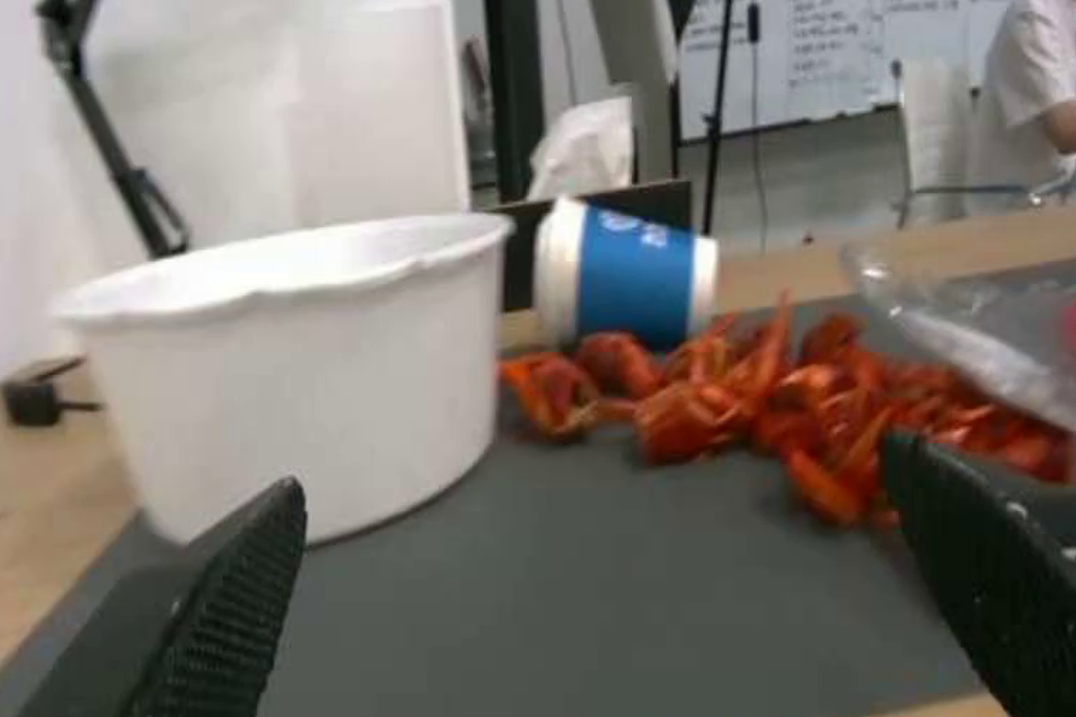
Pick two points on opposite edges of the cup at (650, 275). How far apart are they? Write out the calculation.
True span ≈ 12.7 cm
Edge pixels: (536, 269), (714, 279)
Span in pixels = √((714 - 536)² + (279 - 269)²) = 178 px
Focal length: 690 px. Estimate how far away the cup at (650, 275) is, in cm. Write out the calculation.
Distance = focal length · true span / span in pixels = 690 · 12.7 / 178 = 49.2 cm
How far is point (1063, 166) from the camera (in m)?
1.743
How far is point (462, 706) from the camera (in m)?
0.219
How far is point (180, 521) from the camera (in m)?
0.319
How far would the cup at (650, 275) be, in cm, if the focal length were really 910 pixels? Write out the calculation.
Distance = focal length · true span / span in pixels = 910 · 12.7 / 178 = 64.9 cm
